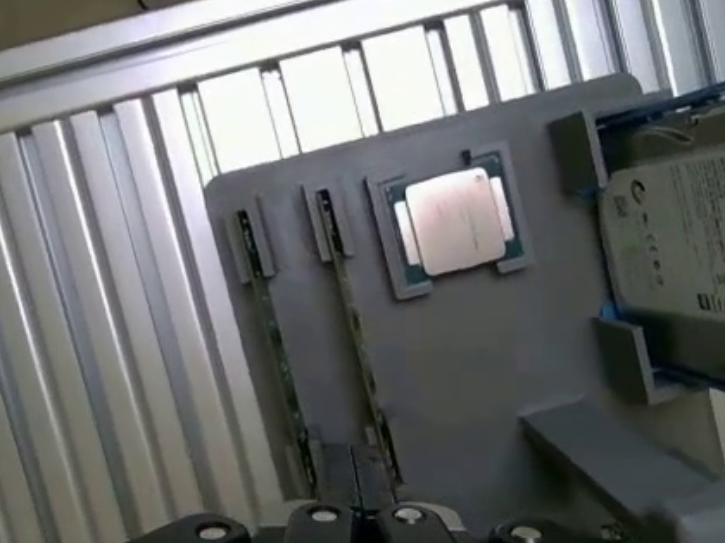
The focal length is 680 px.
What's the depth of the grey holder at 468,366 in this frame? 323 mm.
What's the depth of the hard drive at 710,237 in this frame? 243 mm.
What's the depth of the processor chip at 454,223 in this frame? 305 mm.
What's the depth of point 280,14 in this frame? 315 mm.
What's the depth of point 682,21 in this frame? 334 mm.
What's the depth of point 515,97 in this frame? 326 mm.
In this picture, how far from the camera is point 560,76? 328 mm.
